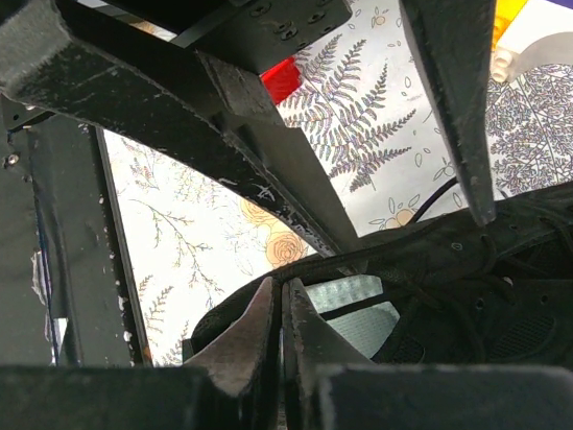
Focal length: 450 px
Operator: Is it the surface at column 69, row 48 or the surface at column 552, row 177 that's farther from the camera?
Robot: The farther one is the surface at column 552, row 177.
Operator: I need to know which is nearer the camera, the surface at column 527, row 333 or the surface at column 242, row 331.
Robot: It looks like the surface at column 242, row 331 is nearer.
Operator: depth from camera for the surface at column 425, row 229
Answer in m.
Robot: Estimated at 0.198 meters.
Operator: For this image, determine the depth of the surface at column 503, row 353. Answer in m.
Robot: 0.185 meters or so.
Operator: Let me check the distance from the surface at column 532, row 103 to the surface at column 69, row 48. Answer in m.
Robot: Around 0.291 meters.
